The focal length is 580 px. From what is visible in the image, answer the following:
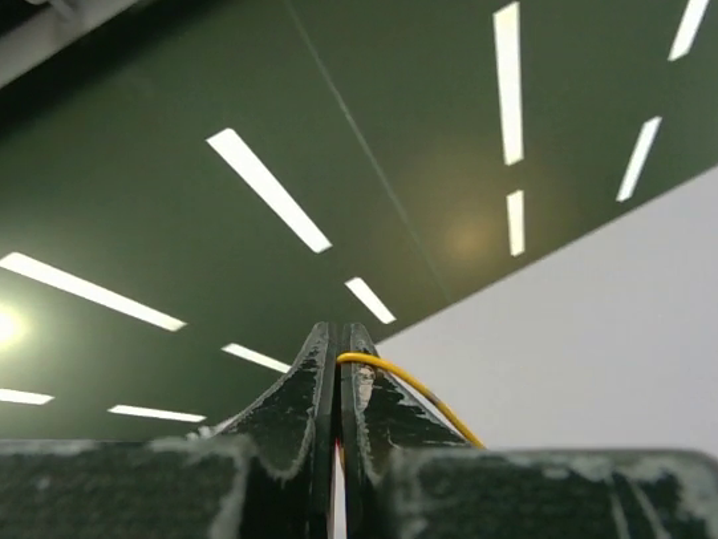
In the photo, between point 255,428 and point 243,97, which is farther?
point 243,97

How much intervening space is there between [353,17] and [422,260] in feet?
1.276

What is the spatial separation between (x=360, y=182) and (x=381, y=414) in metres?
0.826

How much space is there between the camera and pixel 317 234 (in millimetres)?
908

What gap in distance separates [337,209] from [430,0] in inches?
13.39

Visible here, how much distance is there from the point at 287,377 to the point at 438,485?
75mm

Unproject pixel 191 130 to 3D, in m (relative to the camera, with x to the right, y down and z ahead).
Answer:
(-0.271, -0.224, 0.919)

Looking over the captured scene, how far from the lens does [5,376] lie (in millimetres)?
983

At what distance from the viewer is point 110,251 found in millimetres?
949

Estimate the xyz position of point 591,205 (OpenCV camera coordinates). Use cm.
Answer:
(35.1, -9.8, 87.1)

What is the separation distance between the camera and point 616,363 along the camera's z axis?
68.6 centimetres

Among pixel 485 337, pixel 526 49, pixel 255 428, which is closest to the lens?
pixel 255 428

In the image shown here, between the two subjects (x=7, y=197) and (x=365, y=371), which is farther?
(x=7, y=197)

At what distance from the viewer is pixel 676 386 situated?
662 mm

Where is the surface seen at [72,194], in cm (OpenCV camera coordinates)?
(-48.3, -12.6, 95.2)

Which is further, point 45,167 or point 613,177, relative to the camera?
point 45,167

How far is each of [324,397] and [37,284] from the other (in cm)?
102.4

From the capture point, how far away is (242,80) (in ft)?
2.973

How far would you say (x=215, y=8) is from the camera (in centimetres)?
91.9

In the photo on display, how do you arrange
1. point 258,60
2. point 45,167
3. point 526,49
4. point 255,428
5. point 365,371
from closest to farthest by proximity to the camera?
1. point 255,428
2. point 365,371
3. point 526,49
4. point 258,60
5. point 45,167

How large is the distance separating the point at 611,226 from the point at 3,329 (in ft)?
3.210

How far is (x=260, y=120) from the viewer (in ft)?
2.961

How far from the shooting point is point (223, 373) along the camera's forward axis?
1008 millimetres
